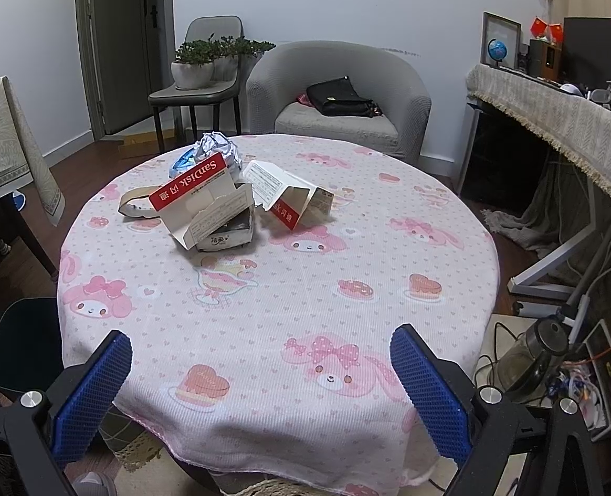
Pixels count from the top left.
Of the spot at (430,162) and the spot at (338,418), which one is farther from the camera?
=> the spot at (430,162)
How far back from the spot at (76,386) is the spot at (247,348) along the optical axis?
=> 14.4cm
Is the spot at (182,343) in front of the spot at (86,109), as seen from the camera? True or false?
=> true
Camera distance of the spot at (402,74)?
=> 116.5cm
